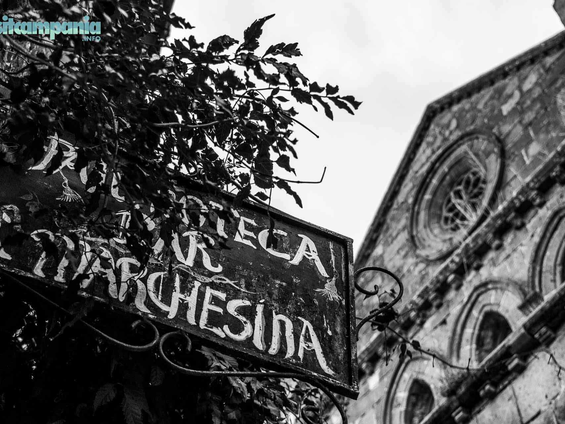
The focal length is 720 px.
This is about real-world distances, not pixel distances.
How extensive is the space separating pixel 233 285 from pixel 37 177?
831mm

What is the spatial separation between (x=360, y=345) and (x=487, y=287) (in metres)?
2.92

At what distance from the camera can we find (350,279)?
9.71 ft

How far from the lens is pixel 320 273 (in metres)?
2.92

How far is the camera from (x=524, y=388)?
732 centimetres

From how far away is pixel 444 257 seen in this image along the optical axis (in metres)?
11.1

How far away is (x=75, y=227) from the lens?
259 cm

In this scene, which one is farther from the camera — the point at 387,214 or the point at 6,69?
the point at 387,214

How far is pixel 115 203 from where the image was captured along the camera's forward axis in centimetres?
280

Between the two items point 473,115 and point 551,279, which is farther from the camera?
point 473,115

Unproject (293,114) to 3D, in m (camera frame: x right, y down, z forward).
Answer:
(0.04, -0.39, 2.87)

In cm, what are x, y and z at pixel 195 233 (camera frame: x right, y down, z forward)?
(-34, 8, 284)

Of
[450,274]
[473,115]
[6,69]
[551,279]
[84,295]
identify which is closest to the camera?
[84,295]

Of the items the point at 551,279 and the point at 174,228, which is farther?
the point at 551,279

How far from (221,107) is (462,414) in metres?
6.28

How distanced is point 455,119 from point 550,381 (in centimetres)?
701

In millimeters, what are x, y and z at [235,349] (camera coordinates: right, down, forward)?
(-163, 478, 2481)

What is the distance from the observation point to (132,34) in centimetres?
267

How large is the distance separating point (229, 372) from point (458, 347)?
7287 mm

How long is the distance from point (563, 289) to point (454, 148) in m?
5.74

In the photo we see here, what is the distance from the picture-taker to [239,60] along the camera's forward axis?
2.75m

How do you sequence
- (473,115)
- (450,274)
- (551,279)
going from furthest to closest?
(473,115) > (450,274) > (551,279)

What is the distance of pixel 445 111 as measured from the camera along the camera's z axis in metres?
13.6
